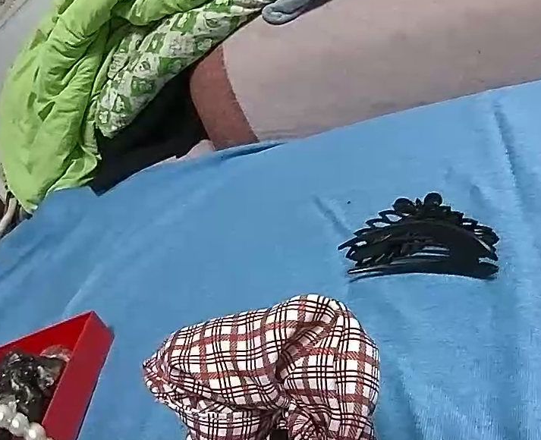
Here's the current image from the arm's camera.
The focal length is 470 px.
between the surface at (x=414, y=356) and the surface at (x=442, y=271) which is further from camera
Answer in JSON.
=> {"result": "surface at (x=442, y=271)"}
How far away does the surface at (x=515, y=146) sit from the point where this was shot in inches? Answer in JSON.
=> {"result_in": 14.8}
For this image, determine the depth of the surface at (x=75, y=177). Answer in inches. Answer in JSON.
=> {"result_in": 32.2}
